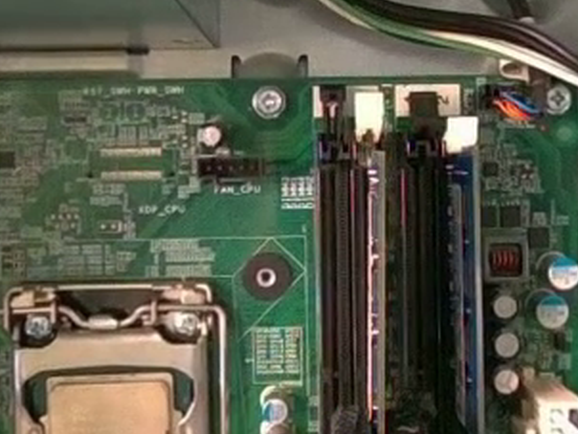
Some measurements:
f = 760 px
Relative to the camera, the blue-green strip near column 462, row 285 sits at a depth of 167 mm.
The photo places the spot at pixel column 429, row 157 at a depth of 176 mm.
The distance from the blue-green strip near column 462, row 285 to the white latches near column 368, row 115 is 44 mm.
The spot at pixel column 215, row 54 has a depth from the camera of 198 mm.
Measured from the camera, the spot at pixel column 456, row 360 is 172 mm away.
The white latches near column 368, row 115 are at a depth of 173 mm.
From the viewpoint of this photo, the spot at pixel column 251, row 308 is 193 mm away.
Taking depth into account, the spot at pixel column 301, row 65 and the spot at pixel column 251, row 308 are 64 mm apart.
